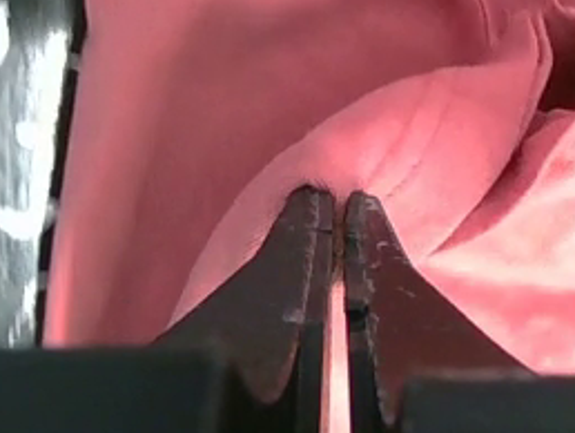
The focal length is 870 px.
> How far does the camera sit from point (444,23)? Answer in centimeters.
Its depth is about 23.2cm.
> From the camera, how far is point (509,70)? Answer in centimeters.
About 20.3cm from the camera.
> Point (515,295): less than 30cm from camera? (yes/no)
Yes.
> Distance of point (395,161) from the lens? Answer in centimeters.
Point (395,161) sits about 18.2cm away.
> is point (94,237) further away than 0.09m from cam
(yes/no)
Yes.
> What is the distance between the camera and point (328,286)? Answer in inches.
I'd say 4.0in.
